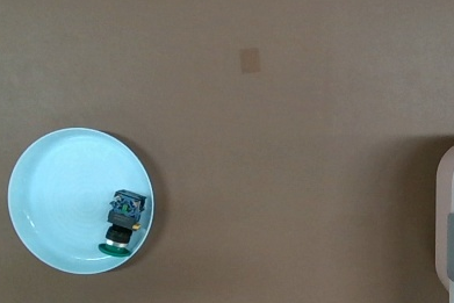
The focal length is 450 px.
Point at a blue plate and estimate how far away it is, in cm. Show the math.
Pixel: (58, 199)
Edge pixels: (7, 201), (155, 201)
Span in the image = 155 - 7 = 148 px
Real span: about 18.4 cm
Distance from the camera = focal length * real span / span in the image = 450 * 18.4 / 148 = 55.9 cm
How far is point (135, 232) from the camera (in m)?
0.56
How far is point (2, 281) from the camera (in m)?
0.59
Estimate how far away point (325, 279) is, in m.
0.57
